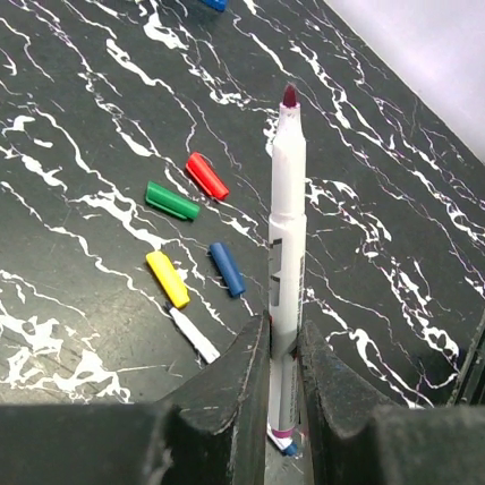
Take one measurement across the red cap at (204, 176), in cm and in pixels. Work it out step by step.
Actual span ≈ 4.2 cm
Endpoints: (189, 156), (222, 200)
Apparent span = √((222 − 189)² + (200 − 156)²) = 55 px
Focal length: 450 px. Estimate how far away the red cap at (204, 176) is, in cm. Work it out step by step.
Distance = focal length × actual span ÷ apparent span = 450 × 4.2 ÷ 55 = 34.4 cm
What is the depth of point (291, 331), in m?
0.138
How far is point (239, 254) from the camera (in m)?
0.350
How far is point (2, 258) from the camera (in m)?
0.270
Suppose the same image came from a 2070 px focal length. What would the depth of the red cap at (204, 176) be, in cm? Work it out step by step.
Distance = focal length × actual span ÷ apparent span = 2070 × 4.2 ÷ 55 = 158.1 cm
